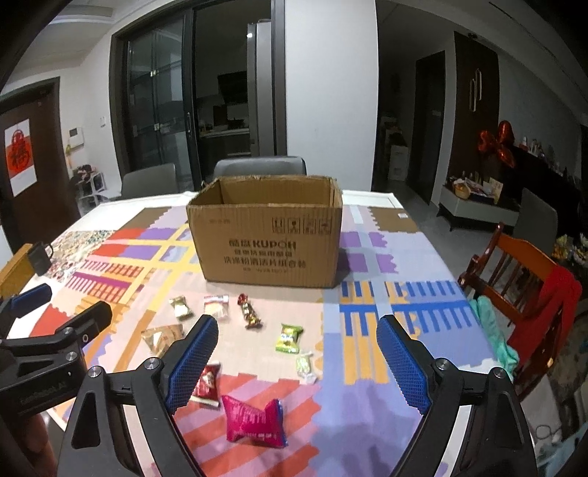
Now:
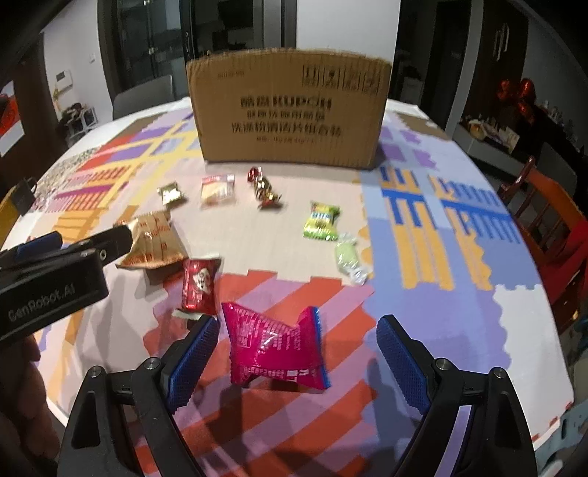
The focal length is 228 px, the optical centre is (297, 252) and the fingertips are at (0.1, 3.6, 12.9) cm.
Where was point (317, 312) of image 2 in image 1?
[279, 402]
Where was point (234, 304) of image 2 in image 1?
[229, 396]
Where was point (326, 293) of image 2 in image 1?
[288, 389]
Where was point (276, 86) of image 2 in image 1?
[254, 232]
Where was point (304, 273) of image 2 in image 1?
[275, 376]
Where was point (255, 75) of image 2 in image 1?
[238, 223]
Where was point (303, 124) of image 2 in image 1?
[276, 259]
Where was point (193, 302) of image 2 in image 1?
[203, 392]
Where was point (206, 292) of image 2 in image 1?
[211, 387]
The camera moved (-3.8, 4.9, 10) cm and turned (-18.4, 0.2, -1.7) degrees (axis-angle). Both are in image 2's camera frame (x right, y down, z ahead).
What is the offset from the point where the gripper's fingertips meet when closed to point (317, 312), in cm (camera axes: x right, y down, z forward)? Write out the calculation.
In image 1: (279, 402)
Lens distortion: too large to triangulate
Estimated depth ≈ 14.6 cm
Right of the camera = (x - centre x) · depth / focal length = (317 - 297) · 14.6 / 228 = 1.3 cm
Down from the camera = (y - centre y) · depth / focal length = (312 - 252) · 14.6 / 228 = 3.8 cm
Offset = (right, down, depth) - fingertips = (1.3, 3.8, 14.6) - (0.1, 3.6, 12.9) = (1.2, 0.2, 1.7) cm
Would the fingertips close on that exact spot? no
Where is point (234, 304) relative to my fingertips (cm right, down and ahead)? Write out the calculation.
In image 1: (229, 396)
Lens distortion: too large to triangulate
Estimated depth ≈ 13.9 cm
Right of the camera ≈ -4.0 cm
Down from the camera ≈ 3.3 cm
Offset = (right, down, depth) - fingertips = (-4.0, 3.3, 13.9) - (0.1, 3.6, 12.9) = (-4.1, -0.3, 1.0) cm
Would the fingertips close on that exact spot? maybe
